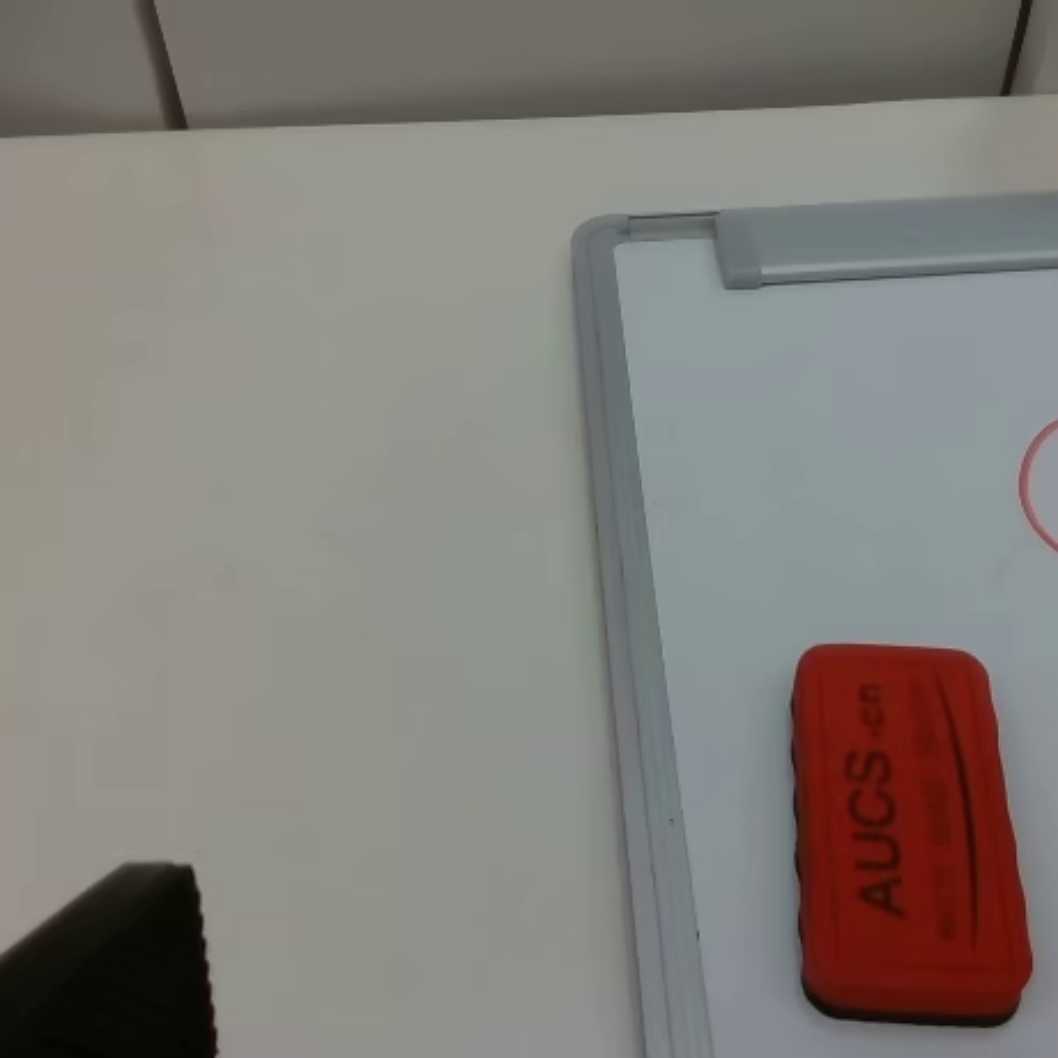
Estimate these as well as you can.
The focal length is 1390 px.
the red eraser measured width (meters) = 0.057
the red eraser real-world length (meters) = 0.109
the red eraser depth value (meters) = 0.374
